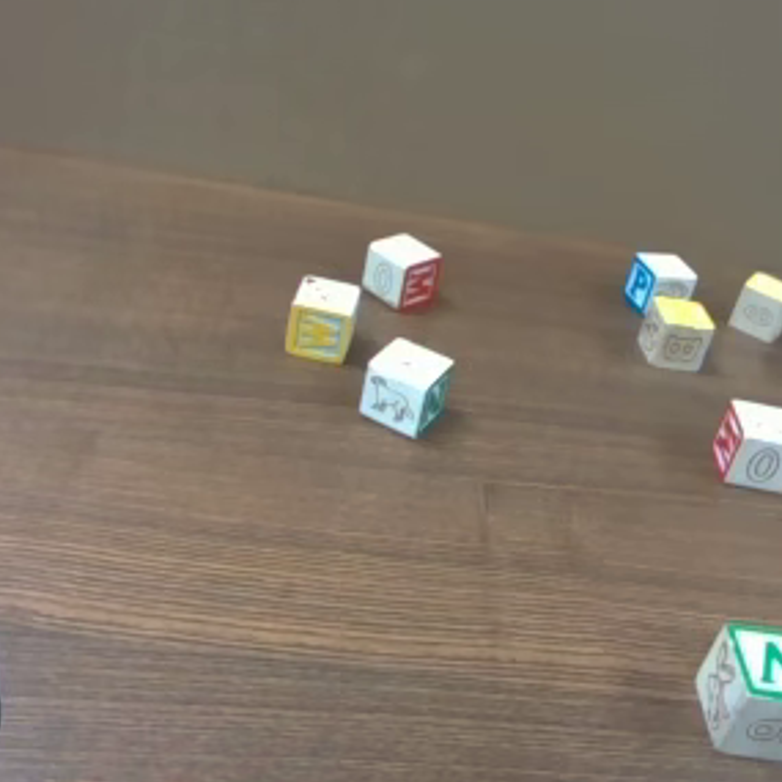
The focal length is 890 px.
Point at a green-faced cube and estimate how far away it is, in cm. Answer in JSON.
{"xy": [761, 684], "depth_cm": 28.1}
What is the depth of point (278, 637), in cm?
29.6
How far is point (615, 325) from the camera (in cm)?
53.7
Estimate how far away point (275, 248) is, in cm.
54.0
